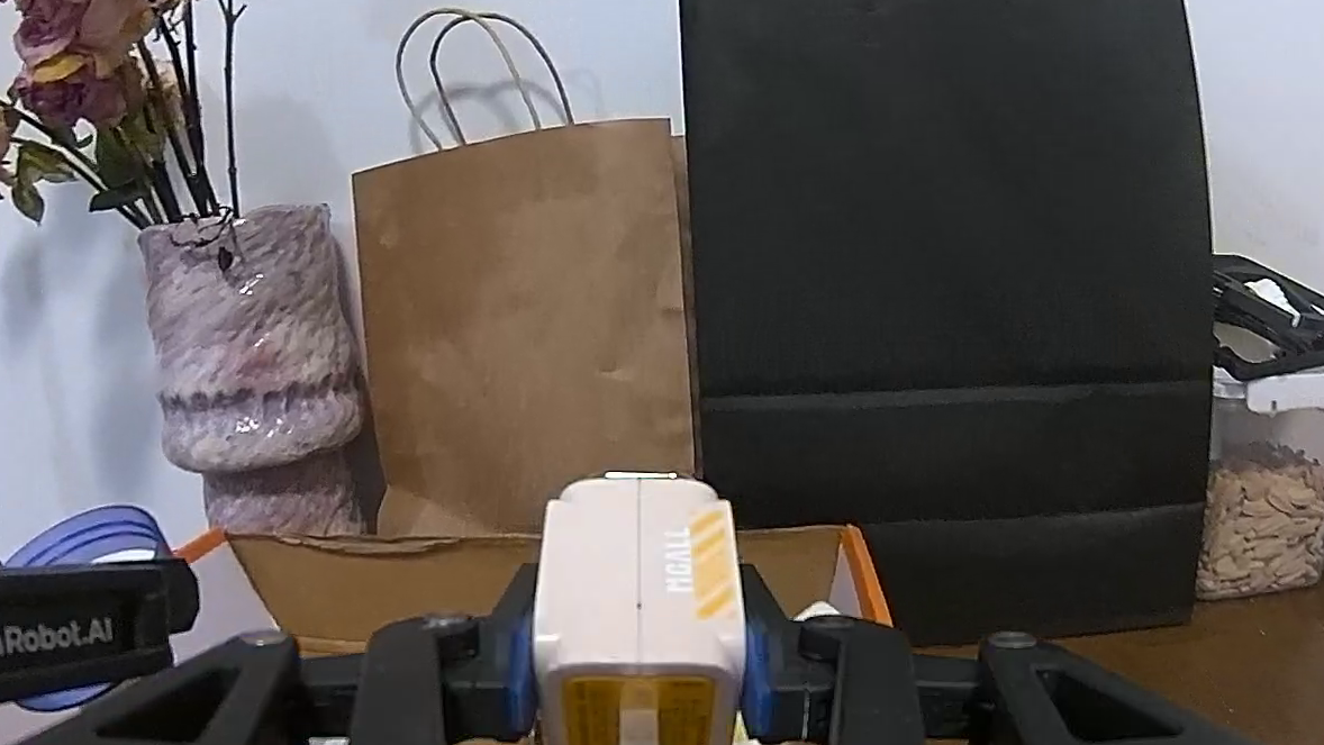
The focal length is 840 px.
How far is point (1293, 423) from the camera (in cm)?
32.9
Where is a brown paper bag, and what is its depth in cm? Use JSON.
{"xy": [520, 266], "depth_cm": 44.4}
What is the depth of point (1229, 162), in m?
0.407
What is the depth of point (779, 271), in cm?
37.1
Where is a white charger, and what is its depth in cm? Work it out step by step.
Position in the image: (638, 636)
Edges: (533, 636), (745, 636)
Size in the image = 745 − 533 = 212 px
True size ≈ 2.9 cm
Distance from the camera = focal length × true size ÷ size in the image = 840 × 2.9 ÷ 212 = 11.5 cm
